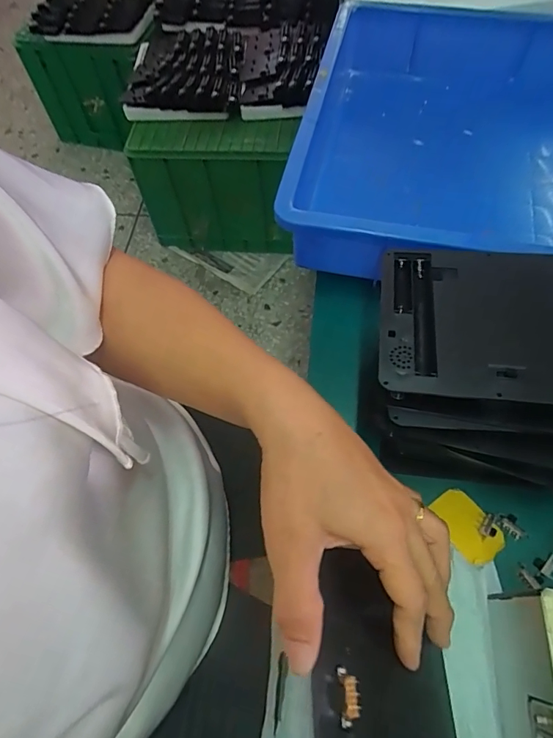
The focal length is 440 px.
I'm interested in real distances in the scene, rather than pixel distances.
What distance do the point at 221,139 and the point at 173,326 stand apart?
3.359ft

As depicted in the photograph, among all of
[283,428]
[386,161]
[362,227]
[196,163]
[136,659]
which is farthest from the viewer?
[196,163]

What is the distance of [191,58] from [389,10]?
3.167 feet

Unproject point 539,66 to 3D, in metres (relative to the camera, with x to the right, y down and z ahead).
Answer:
(0.299, -0.344, 0.505)

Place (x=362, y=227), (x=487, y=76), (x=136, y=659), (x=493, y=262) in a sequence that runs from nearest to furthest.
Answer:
1. (x=136, y=659)
2. (x=493, y=262)
3. (x=362, y=227)
4. (x=487, y=76)

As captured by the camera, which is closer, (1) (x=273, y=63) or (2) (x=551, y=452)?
(2) (x=551, y=452)

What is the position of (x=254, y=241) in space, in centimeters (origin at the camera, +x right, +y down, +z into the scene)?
(-7.0, -39.7, 138.4)

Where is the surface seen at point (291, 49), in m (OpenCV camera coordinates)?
(0.042, -0.901, 1.253)

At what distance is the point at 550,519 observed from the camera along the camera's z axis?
308mm

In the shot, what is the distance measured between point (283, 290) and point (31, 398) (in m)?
1.168

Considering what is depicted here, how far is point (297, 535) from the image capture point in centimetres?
21.8

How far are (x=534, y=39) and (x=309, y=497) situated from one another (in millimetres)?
559

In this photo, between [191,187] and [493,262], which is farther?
[191,187]

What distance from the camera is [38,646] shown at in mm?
188

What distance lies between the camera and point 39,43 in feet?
4.881

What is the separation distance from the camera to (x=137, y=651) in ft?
0.873

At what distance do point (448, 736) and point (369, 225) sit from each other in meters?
0.331

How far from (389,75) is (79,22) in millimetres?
1369

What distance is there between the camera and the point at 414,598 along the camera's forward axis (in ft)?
0.757

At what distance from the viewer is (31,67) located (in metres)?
1.580

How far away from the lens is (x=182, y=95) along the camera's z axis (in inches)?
46.56

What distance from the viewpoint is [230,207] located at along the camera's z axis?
1.301 metres
